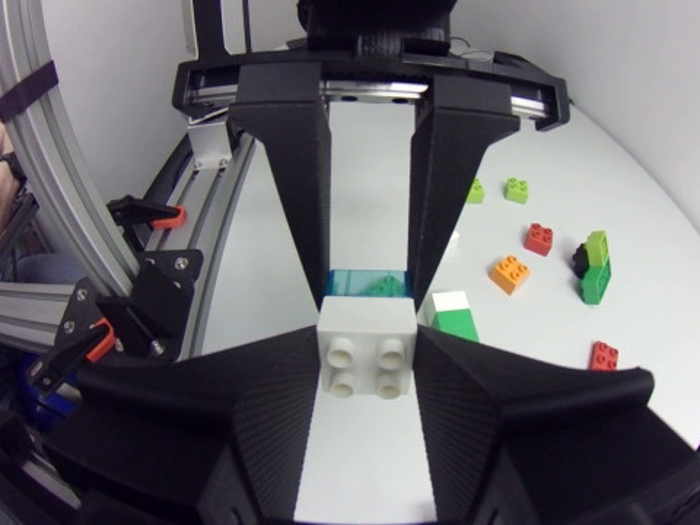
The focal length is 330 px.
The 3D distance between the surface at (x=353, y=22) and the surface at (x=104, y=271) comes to 213 mm.
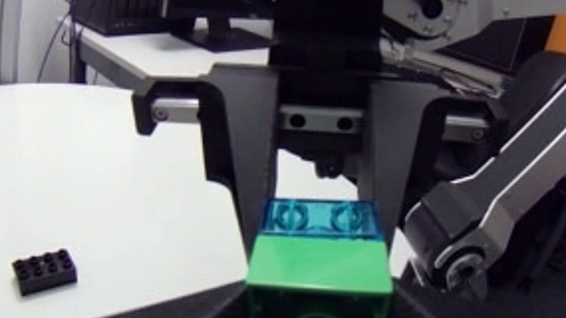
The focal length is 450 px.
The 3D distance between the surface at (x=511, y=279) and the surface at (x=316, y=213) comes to 2021 mm.
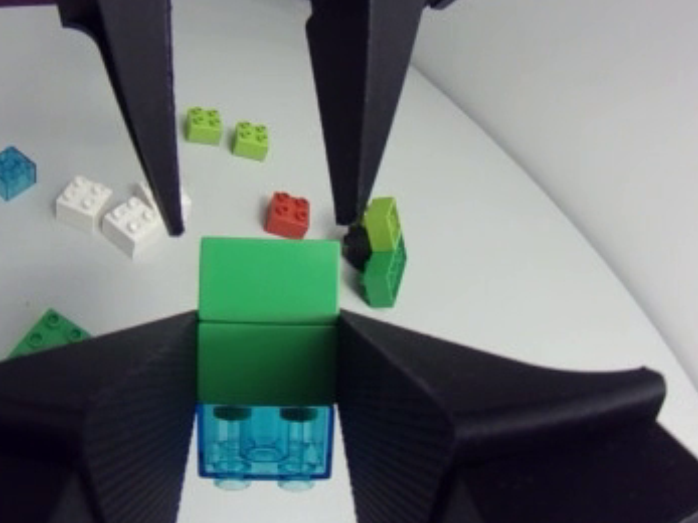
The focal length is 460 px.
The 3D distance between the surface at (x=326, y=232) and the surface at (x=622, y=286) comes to 497 mm.
